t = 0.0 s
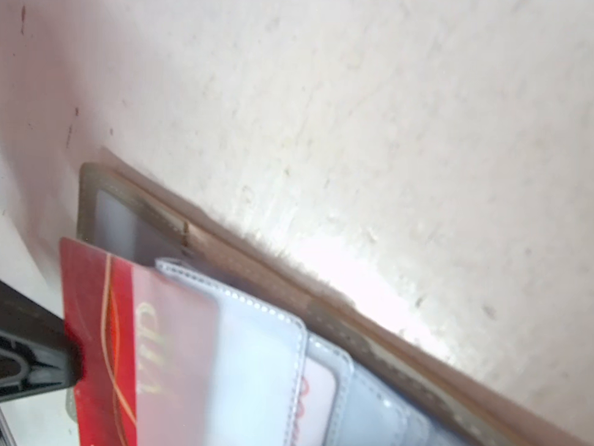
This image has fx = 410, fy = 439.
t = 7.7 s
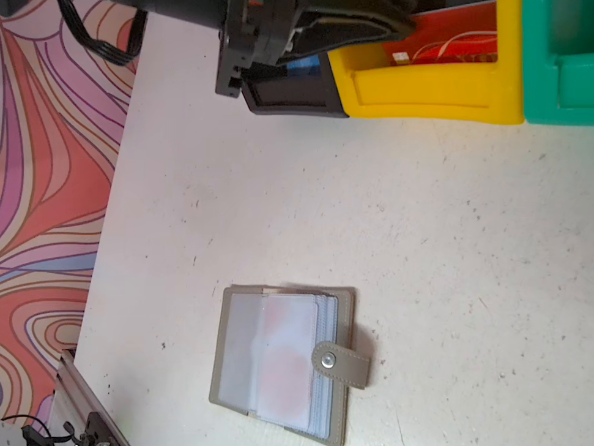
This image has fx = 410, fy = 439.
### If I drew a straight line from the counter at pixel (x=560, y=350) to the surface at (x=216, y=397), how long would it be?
Around 28.8 centimetres.

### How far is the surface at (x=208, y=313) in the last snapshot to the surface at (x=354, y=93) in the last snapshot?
Around 25.8 centimetres.

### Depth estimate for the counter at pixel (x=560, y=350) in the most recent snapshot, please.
Around 19.7 centimetres.

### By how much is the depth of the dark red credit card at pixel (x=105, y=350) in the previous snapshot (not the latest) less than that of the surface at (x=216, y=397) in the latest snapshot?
25.5 centimetres.

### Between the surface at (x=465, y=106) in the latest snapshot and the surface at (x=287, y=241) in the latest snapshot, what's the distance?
Around 17.9 centimetres.

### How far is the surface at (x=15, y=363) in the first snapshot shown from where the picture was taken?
Around 12.6 centimetres.

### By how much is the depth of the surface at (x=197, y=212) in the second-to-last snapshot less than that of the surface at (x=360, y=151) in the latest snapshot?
20.8 centimetres.

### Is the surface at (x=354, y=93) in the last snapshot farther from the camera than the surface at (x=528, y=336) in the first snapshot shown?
Yes.

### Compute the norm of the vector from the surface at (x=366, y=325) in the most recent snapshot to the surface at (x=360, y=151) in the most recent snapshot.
Around 12.4 centimetres.

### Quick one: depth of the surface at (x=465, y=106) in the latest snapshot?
Around 23.1 centimetres.

